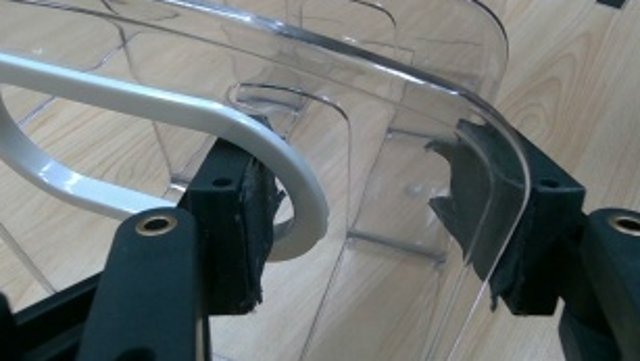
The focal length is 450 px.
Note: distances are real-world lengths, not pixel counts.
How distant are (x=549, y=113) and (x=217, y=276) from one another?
0.869ft

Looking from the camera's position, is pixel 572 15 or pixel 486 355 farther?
pixel 572 15

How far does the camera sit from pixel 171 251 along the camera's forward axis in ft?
0.226

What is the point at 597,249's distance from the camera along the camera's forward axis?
67 mm

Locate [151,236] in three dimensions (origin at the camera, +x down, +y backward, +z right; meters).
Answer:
(0.009, -0.072, -0.026)

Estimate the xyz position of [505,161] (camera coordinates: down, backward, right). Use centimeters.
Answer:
(-0.3, -8.0, 3.3)

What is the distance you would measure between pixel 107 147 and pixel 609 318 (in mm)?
262

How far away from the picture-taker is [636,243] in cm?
6.6

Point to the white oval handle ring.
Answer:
[101, 136]

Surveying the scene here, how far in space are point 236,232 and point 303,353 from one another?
0.118 m

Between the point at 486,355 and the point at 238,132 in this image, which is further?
the point at 486,355

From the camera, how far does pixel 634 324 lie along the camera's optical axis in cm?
5.5

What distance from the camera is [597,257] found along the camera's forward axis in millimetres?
67

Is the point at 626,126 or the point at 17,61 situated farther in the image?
the point at 626,126

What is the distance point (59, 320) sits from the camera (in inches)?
2.72

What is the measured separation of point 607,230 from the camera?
0.068 metres

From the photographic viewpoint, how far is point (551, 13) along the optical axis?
37.2cm

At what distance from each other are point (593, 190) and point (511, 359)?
113mm
